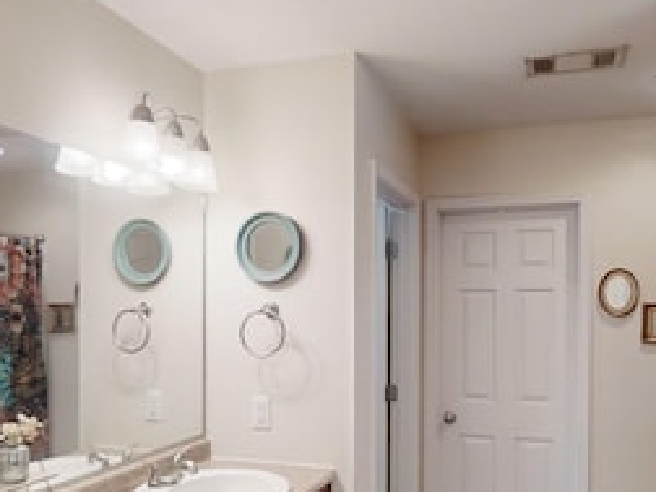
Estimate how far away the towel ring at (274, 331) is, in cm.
238.3
